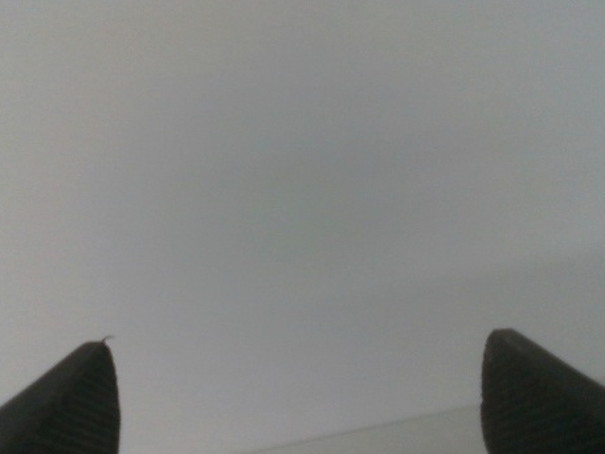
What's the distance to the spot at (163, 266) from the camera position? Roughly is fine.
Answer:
58 centimeters
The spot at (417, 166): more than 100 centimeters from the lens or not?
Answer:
Nope
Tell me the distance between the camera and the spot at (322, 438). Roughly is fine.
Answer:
68 centimeters
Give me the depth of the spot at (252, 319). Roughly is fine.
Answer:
63 centimeters
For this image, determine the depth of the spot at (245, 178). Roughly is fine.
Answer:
56 centimeters
